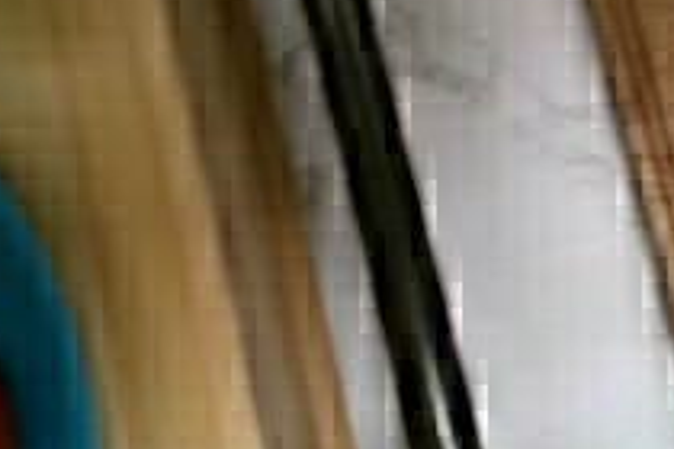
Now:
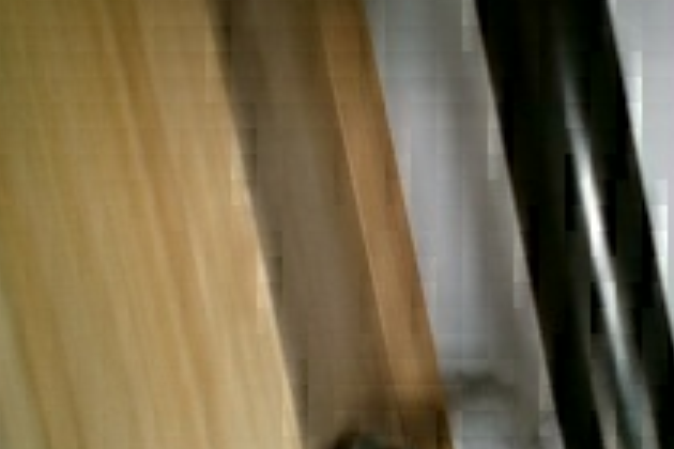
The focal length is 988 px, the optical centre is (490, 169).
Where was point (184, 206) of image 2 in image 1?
[205, 327]
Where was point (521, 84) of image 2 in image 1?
[384, 273]
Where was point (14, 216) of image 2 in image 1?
[124, 336]
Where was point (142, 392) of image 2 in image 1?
[182, 420]
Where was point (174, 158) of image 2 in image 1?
[201, 304]
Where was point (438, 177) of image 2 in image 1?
[362, 352]
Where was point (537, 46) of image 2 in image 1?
[392, 252]
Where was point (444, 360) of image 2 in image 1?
out of view
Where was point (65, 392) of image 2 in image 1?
[144, 422]
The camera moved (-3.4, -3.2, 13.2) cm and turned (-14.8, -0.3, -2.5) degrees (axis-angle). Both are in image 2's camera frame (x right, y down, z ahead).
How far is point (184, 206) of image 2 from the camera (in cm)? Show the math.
In image 1: (205, 327)
Lens distortion: small
Without the rotation = (205, 327) rotated by (14.8, 0.3, 2.5) degrees = (211, 58)
Shift in y = 58 − 206 = -148 px
Pixels from centre = 58 − 169 = -111 px
Depth = (focal length × move down − pixels from centre × move ahead) / shift = (988 × (-3.2) − (-111) × 13.2) / (-148) = (-3161.6 − (-1465.2)) / (-148) = -1696.4 / (-148) = 11.5 cm
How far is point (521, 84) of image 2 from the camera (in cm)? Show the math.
In image 1: (384, 273)
Lens distortion: small
Without the rotation = (384, 273) rotated by (14.8, 0.3, 2.5) degrees = (390, 12)
Shift in x = 390 − 521 = -131 px
Pixels from centre = 390 − 490 = -100 px
Depth = (focal length × move right − pixels from centre × move ahead) / shift = (988 × (-3.4) − (-100) × 13.2) / (-131) = (-3359.2 − (-1320)) / (-131) = -2039.2 / (-131) = 15.6 cm
